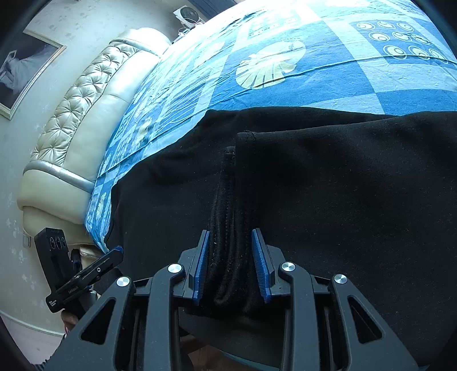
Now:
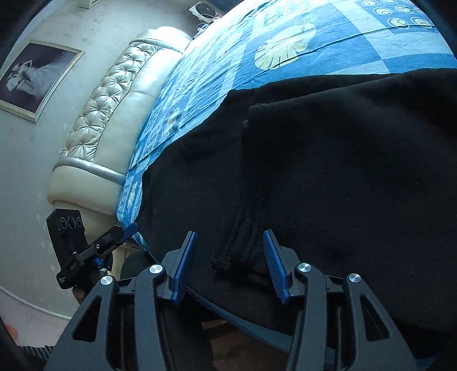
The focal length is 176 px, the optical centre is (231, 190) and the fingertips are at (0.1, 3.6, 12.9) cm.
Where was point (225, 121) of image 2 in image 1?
[202, 145]
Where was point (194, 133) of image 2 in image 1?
[167, 154]
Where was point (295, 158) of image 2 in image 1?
[288, 196]
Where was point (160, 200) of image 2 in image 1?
[131, 223]
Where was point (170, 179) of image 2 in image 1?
[140, 202]
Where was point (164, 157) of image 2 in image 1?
[134, 176]
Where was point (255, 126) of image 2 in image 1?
[243, 156]
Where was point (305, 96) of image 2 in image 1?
[299, 130]
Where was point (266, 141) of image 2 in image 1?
[256, 176]
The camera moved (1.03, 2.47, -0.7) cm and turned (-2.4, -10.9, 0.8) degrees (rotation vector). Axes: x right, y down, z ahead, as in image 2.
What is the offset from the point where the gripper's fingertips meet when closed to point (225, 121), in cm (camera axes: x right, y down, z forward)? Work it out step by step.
In image 1: (202, 145)
Lens distortion: too large to triangulate
Estimated depth: about 20.5 cm
Right of the camera: about -0.8 cm
Down from the camera: about -8.5 cm
Offset = (right, down, depth) - fingertips = (-0.8, -8.5, 20.5) - (0.1, 3.6, 12.9) = (-0.9, -12.1, 7.6) cm
Would the fingertips close on that exact spot? no
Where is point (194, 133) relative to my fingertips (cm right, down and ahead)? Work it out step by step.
In image 1: (167, 154)
Lens distortion: small
Corrected for the turn = (167, 154) rotated by (2.4, 10.9, -0.8) degrees = (202, 149)
Parallax in y = 149 - 133 = 16 px
Pixels from centre = 149 - 190 = -41 px
Depth = (focal length * move down - pixels from centre * move ahead) / parallax = (176 * 2.47 - (-41) * (-0.7)) / 16 = (434.72 - 28.7) / 16 = 406.02 / 16 = 25.4 cm
Right of the camera: about -5.8 cm
Down from the camera: about -8.7 cm
Offset = (right, down, depth) - fingertips = (-5.8, -8.7, 25.4) - (0.1, 3.6, 12.9) = (-5.9, -12.3, 12.5) cm
Would the fingertips close on that exact spot? no
